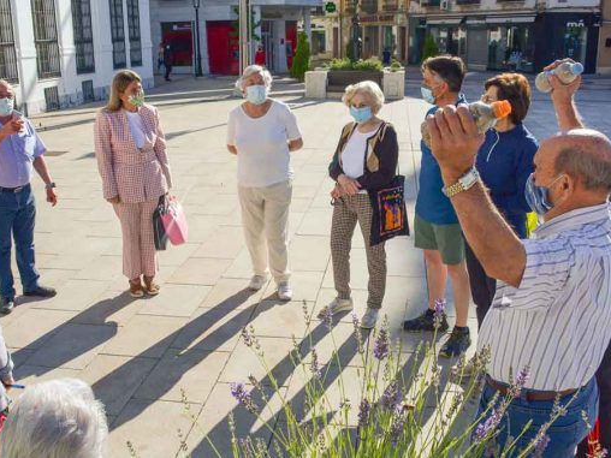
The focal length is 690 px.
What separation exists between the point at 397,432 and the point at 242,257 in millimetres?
4853

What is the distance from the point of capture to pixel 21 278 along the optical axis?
5859 mm

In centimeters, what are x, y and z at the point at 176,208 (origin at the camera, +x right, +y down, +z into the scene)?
(-108, -17, 572)

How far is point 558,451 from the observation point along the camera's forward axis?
2.47m

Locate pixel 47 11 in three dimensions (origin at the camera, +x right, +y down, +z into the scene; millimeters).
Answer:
(-7081, -5979, 18544)

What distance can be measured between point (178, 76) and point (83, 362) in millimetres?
31072

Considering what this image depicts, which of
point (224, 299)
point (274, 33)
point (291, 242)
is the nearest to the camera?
point (224, 299)

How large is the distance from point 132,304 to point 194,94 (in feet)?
63.8

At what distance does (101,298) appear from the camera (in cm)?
579

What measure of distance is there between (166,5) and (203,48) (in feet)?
9.96

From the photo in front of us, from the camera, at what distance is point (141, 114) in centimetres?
548

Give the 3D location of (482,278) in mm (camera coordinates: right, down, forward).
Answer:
(1082, 301, 4266)

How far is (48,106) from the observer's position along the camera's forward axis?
1902 cm

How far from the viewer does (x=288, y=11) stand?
124ft

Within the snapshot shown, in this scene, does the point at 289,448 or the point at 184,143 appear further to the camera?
the point at 184,143

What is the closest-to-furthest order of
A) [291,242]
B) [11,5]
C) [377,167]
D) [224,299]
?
[377,167] → [224,299] → [291,242] → [11,5]

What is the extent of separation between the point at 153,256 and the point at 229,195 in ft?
12.0

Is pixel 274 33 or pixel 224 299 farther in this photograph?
pixel 274 33

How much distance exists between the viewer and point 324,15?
54.1 metres

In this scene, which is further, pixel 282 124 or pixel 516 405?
pixel 282 124

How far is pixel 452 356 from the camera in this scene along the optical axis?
465 cm

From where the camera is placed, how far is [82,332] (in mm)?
5137

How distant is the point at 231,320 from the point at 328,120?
11274 mm
